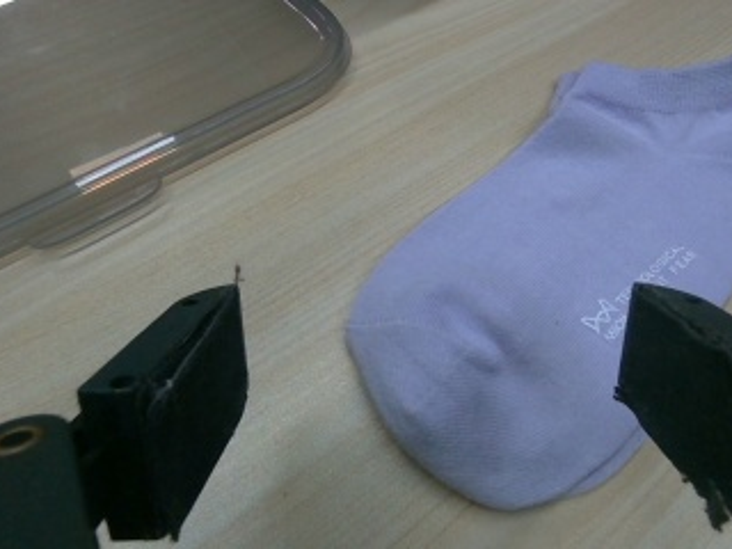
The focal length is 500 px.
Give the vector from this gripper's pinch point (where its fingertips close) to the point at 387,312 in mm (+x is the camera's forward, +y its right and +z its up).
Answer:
(33, -10, -4)

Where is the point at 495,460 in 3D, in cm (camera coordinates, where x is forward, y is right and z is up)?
(12.3, 3.3, -4.7)

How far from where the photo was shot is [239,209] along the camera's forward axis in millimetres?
165

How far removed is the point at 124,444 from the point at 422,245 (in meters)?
0.110

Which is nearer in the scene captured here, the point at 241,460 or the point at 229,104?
the point at 241,460

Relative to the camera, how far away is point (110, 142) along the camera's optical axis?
0.179 m

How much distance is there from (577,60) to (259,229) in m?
0.153

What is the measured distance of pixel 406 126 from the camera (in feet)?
0.607

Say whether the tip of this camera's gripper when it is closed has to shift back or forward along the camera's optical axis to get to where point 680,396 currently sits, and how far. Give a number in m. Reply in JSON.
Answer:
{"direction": "back", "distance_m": 0.042}

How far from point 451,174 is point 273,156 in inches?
2.48

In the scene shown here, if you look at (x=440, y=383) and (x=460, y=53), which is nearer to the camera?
(x=440, y=383)

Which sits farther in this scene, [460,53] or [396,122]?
[460,53]

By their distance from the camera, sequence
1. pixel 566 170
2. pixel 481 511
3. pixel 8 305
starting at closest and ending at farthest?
pixel 481 511 < pixel 8 305 < pixel 566 170

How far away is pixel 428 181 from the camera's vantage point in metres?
0.171

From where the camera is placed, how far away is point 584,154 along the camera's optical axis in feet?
0.587

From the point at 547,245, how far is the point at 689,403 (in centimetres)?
9.4

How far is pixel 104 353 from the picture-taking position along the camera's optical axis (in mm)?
139

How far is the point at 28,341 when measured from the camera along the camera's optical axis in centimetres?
14.1

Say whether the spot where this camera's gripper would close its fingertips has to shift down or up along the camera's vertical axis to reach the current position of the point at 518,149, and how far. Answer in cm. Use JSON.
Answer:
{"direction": "up", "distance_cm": 5.3}

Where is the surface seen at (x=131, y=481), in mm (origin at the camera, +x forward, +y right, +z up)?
(64, -29, -26)

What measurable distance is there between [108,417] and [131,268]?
100 millimetres

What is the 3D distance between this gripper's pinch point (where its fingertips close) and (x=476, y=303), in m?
0.038

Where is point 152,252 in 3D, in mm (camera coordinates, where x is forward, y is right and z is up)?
(156, -65, 7)

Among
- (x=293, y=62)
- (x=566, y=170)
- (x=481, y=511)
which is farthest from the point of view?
(x=293, y=62)

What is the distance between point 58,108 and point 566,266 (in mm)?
188

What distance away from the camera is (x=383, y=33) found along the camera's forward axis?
0.214 m

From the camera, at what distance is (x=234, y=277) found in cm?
15.1
